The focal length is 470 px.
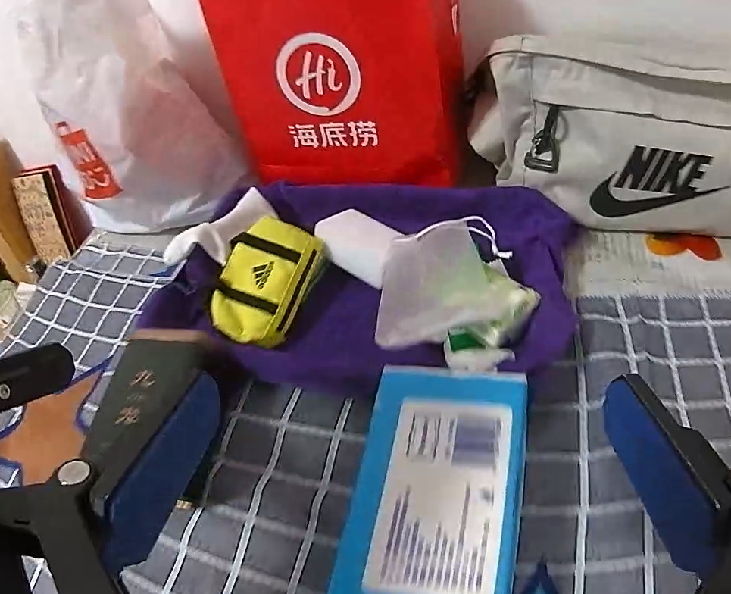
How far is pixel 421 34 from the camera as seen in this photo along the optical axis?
13.54 inches

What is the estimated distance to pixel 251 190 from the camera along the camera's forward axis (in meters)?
0.47

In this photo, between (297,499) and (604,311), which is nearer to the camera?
(297,499)

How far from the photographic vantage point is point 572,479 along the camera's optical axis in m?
0.27

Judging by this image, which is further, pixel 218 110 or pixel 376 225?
pixel 218 110

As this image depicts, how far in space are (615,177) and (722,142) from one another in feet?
0.37

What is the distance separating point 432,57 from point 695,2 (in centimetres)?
31.2

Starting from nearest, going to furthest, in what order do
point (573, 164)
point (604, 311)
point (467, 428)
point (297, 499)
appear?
1. point (467, 428)
2. point (297, 499)
3. point (604, 311)
4. point (573, 164)

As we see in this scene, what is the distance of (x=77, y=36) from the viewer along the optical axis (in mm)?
337

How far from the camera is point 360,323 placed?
384 millimetres

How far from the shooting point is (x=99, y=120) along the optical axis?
1.290 ft

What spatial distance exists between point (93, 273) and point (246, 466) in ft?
1.12

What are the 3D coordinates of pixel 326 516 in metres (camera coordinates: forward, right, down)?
(0.286, -0.029, 0.146)

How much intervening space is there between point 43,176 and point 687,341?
3.402 feet

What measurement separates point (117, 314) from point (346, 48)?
356 mm

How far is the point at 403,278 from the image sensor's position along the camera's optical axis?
346mm

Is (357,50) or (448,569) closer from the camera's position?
(448,569)

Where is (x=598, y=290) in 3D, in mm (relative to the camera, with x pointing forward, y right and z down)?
(364, 197, -2)

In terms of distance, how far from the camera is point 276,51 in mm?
389

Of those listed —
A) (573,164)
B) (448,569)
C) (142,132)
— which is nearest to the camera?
(448,569)

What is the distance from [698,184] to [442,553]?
0.37 meters

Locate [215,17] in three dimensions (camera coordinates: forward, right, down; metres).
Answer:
(0.377, -0.153, -0.264)

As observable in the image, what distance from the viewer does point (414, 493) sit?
0.23 meters
